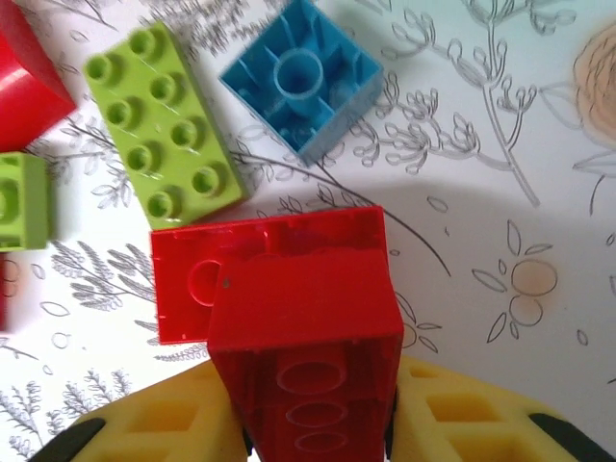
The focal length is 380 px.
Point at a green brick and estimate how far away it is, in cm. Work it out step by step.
Pixel: (164, 125)
Edges: (121, 42), (202, 216)
Apparent span = √((202 − 121)² + (216 − 42)²) = 192 px
Physical span ≈ 6.2 cm
Depth = focal length × physical span / apparent span = 380 × 6.2 / 192 = 12.3 cm
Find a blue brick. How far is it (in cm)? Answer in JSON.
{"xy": [303, 72], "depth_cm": 10.4}
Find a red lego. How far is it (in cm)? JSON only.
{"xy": [308, 356], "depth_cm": 6.1}
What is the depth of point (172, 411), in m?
0.070
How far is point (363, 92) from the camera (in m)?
0.099
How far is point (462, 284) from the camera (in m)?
0.114
